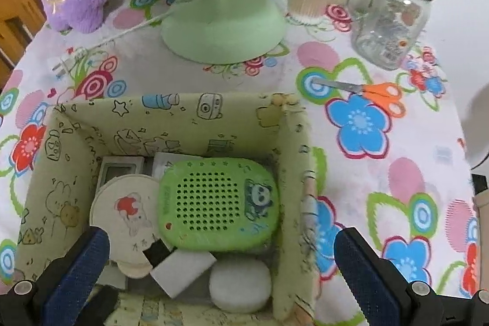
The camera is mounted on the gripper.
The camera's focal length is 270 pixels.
If the box drawn around the panda is expanded until it covers the white block near (183, 270) too, which vertical edge of the box stays where it was, the left or right one?
Answer: Right.
Looking from the camera, should the label 'the white block near (183, 270) is on the right of the panda' be rejected?
Answer: Yes.
